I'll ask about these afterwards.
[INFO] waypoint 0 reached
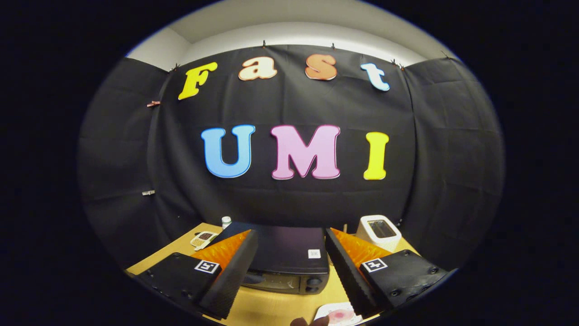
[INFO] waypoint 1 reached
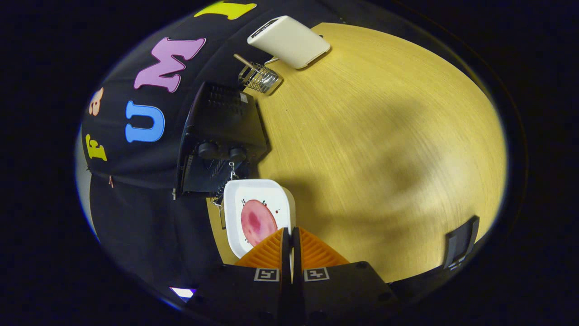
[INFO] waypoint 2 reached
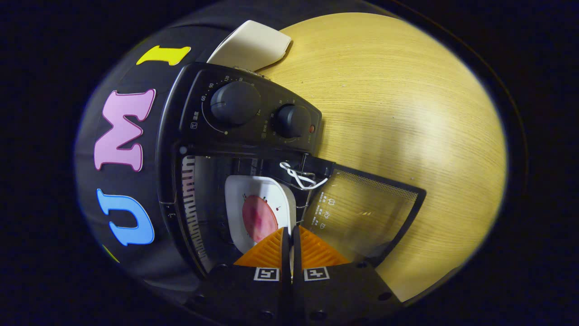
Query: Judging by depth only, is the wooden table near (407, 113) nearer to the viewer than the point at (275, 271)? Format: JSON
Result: {"value": false}
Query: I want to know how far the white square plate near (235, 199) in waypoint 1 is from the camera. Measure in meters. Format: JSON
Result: {"value_m": 0.239}
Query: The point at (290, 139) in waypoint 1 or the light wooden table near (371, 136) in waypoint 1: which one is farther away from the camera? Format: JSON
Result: {"value": "point at (290, 139) in waypoint 1"}
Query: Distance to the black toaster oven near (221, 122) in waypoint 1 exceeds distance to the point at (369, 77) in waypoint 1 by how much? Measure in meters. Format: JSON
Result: {"value_m": 0.078}
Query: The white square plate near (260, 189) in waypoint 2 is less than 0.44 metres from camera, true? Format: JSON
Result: {"value": true}
